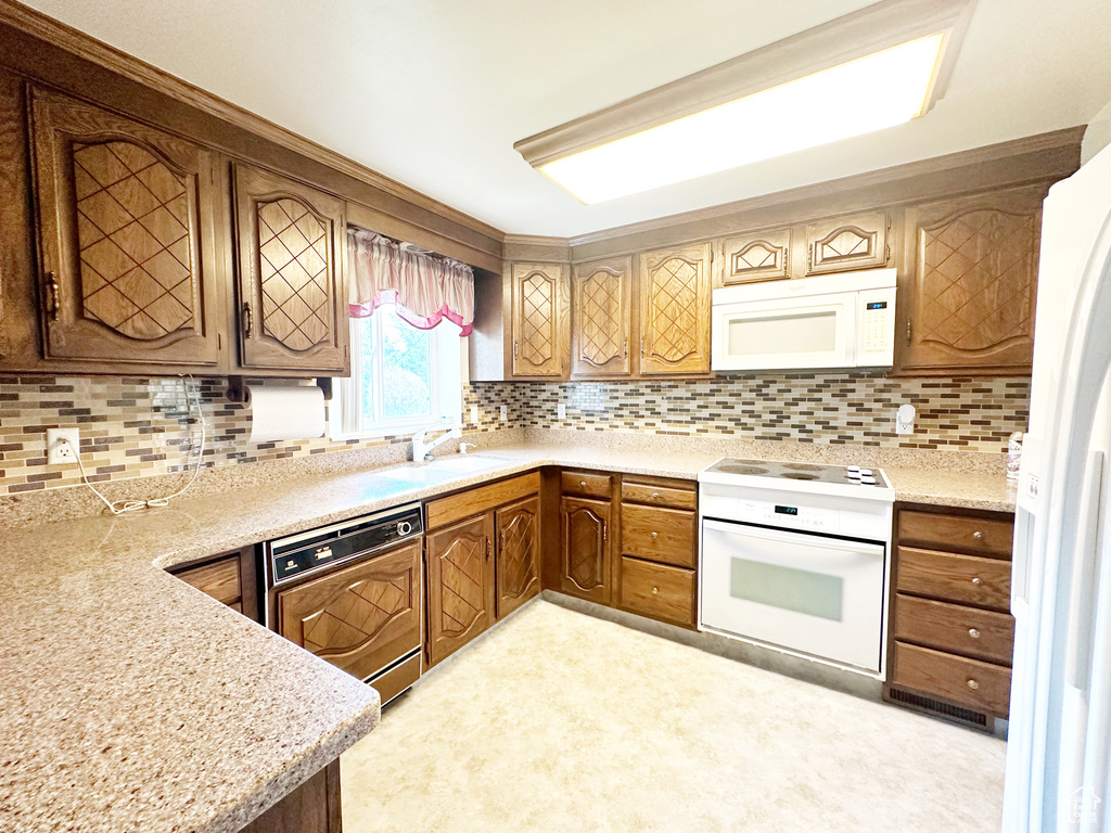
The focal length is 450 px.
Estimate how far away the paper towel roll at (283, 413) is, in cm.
177.1
